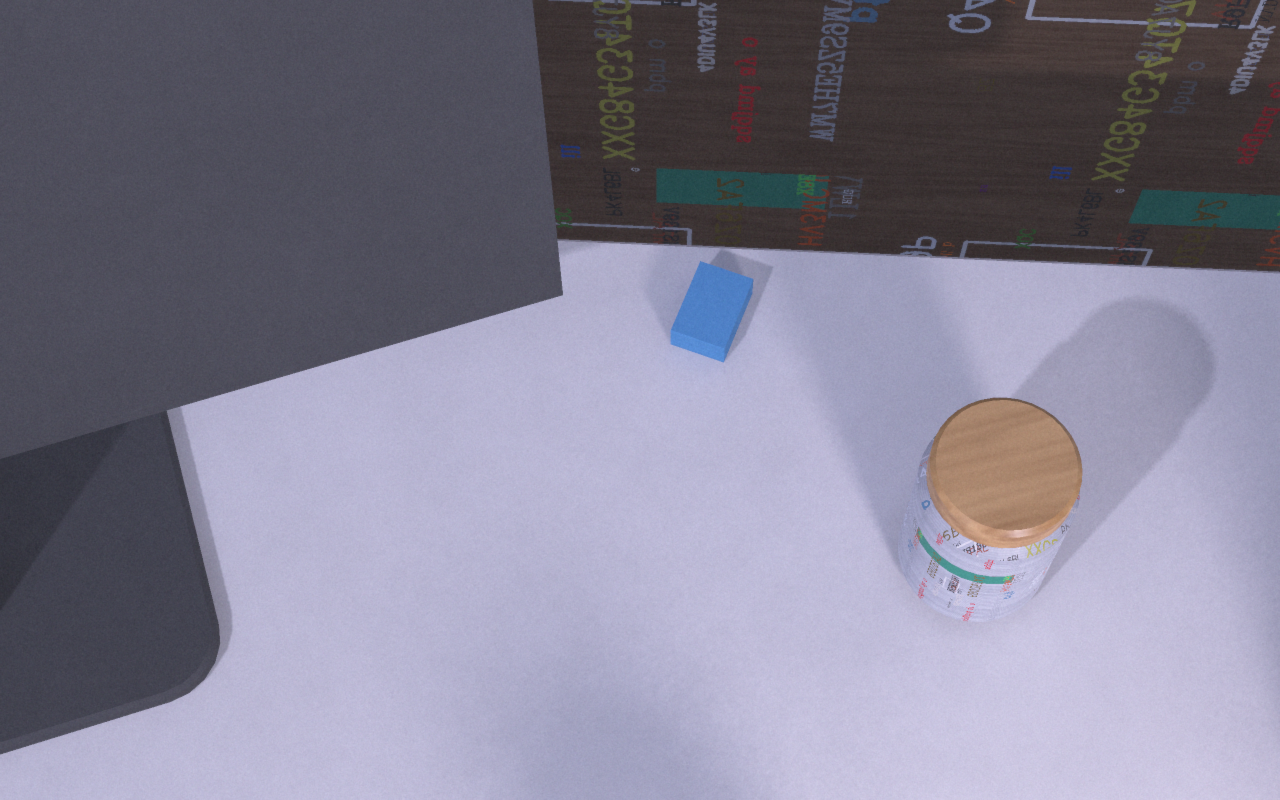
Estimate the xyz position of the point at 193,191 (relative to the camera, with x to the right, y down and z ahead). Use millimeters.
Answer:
(-141, -66, 626)

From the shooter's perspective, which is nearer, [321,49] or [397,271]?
[321,49]

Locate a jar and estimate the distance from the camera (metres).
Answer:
(989,509), 0.717 metres

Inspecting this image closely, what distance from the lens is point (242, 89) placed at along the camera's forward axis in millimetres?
588

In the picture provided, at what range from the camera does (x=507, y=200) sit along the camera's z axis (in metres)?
0.691

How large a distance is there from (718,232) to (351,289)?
79.8cm

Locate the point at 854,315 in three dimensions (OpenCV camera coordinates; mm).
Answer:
(93, -37, 859)

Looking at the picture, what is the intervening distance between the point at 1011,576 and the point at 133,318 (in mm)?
334

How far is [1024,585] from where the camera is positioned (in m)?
0.763

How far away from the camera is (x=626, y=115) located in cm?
135.0

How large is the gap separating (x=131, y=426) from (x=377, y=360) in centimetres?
10.6

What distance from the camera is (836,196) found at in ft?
4.693

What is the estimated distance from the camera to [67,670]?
2.581ft

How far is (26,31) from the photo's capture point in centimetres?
53.5

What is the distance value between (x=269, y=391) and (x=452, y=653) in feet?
0.470

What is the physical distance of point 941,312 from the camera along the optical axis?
2.819 feet

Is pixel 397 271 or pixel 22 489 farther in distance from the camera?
pixel 22 489

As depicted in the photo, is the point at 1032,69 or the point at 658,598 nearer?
the point at 658,598
